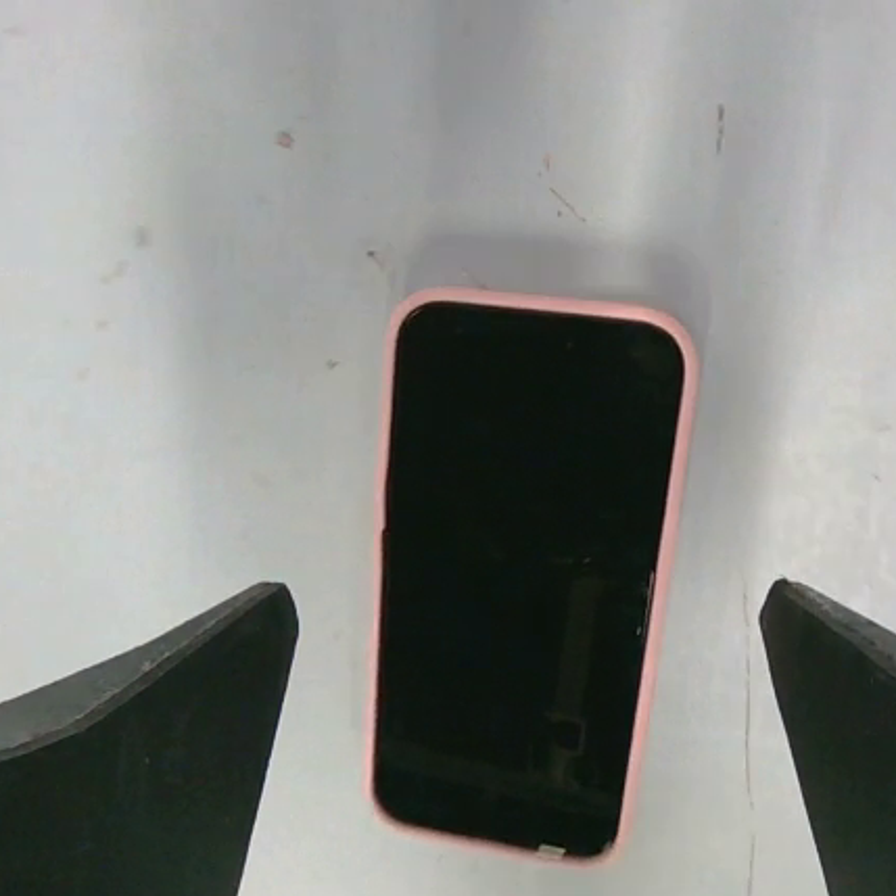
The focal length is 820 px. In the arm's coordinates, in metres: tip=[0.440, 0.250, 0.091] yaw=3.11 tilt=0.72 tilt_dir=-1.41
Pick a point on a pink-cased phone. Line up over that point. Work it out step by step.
Pink-cased phone: pixel (470, 297)
Where the gripper would land: (567, 534)
Offset right in the picture ≈ -0.024 m
Offset up in the picture ≈ 0.058 m
Picture right, in the arm's axes = (cos(yaw), sin(yaw)) = (cos(3.11), sin(3.11)) = (-1.000, 0.032)
Picture up, in the arm's axes = (-sin(yaw), cos(yaw)) = (-0.032, -1.000)
Move = offset right · picture right + offset up · picture up = -0.024 · (-1.000, 0.032) + 0.058 · (-0.032, -1.000) = (0.022, -0.059) m
New position = tip + move = (0.440, 0.250) + (0.022, -0.059) = (0.462, 0.191) m
Length of the move = √(0.022² + (-0.059)²) = 0.063 m
Already lined up (within 0.02 m)? 0.063 ≥ 0.02, so no
